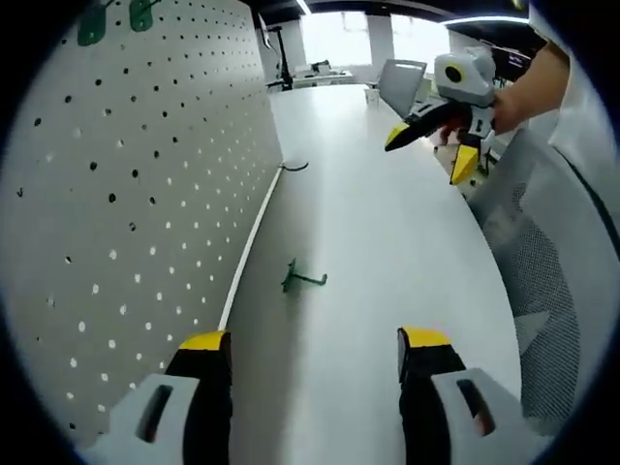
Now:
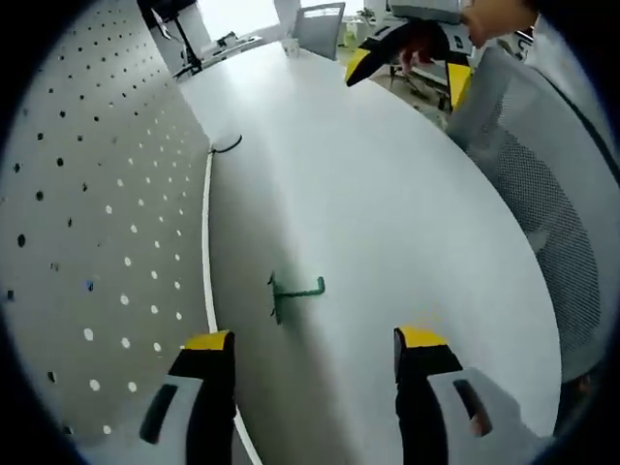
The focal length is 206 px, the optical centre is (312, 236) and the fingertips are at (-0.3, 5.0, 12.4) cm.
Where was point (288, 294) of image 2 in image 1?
[299, 276]
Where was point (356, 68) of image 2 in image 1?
[395, 137]
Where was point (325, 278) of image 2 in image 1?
[328, 276]
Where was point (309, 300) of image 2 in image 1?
[312, 286]
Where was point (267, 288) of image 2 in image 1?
[287, 267]
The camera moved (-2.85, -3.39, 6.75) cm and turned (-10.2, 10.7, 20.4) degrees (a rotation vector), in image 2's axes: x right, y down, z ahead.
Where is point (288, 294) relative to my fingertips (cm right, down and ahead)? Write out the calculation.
Match in image 1: (299, 276)
Lens distortion: small
Corrected for the turn = (299, 276) rotated by (10.2, -10.7, -20.4) degrees = (269, 249)
Disparity in y = 249 - 294 = -45 px
Pixels from centre = 249 - 236 = 13 px
Depth = (focal length · move down - pixels from centre · move ahead) / disparity = (206 · (-3.39) - 13 · 6.75) / (-45) = (-698.34 - 87.75) / (-45) = -786.09 / (-45) = 17.5 cm
Right of the camera ≈ -2.1 cm
Down from the camera ≈ 5.1 cm
Offset = (right, down, depth) - fingertips = (-2.1, 5.1, 17.5) - (-0.3, 5.0, 12.4) = (-1.8, 0.1, 5.1) cm
Between the fingers? no
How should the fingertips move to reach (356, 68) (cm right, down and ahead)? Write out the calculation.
Match in image 1: (395, 137)
Lens distortion: significant, but it mostly cancels in the depth
Corrected for the turn = (395, 137) rotated by (10.2, -10.7, -20.4) degrees = (312, 75)
Disparity in x = 312 - 356 = -44 px
Pixels from centre = 312 - 312 = 0 px
Depth = (focal length · move right - pixels from centre · move ahead) / disparity = (206 · (-2.85) - 0 · 6.75) / (-44) = (-587.1 - 0) / (-44) = -587.1 / (-44) = 13.3 cm
Right of the camera ≈ 3.9 cm
Down from the camera ≈ -14.9 cm
Offset = (right, down, depth) - fingertips = (3.9, -14.9, 13.3) - (-0.3, 5.0, 12.4) = (4.2, -19.9, 0.9) cm
Between the fingers? no
